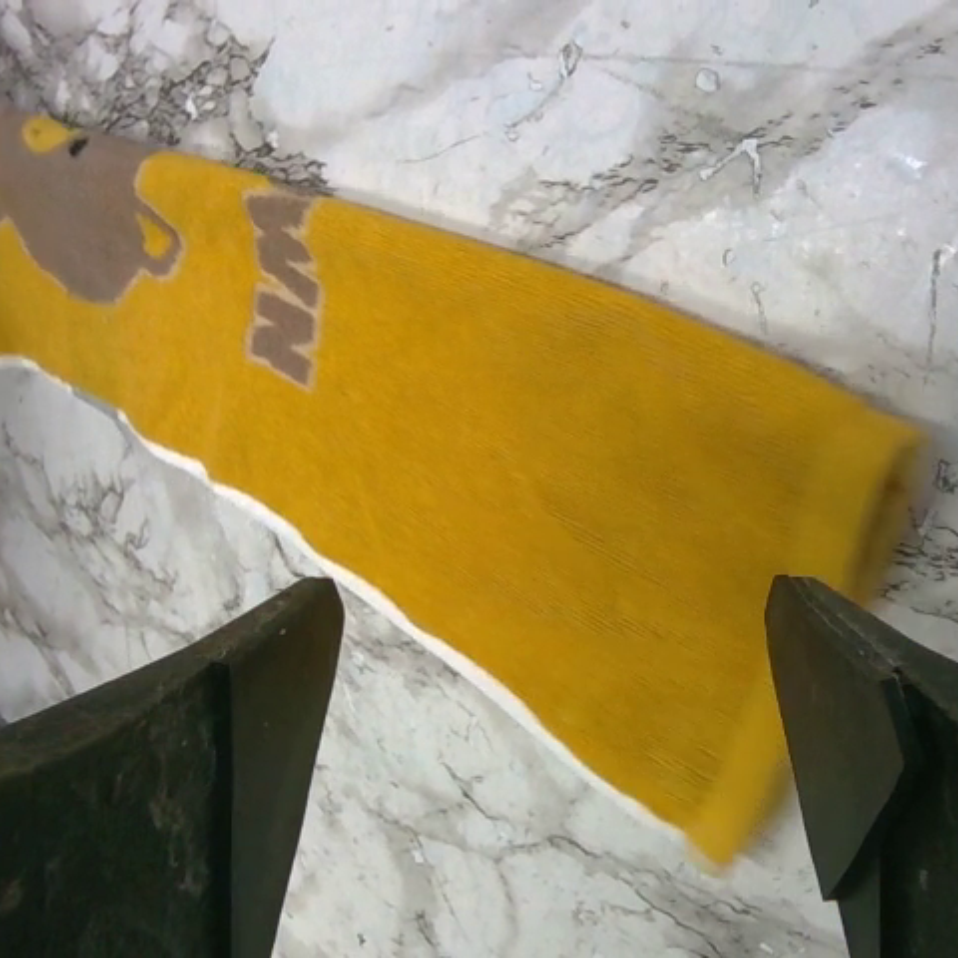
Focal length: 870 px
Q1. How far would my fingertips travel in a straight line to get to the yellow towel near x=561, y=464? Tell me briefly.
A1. That's about 3.3 inches.

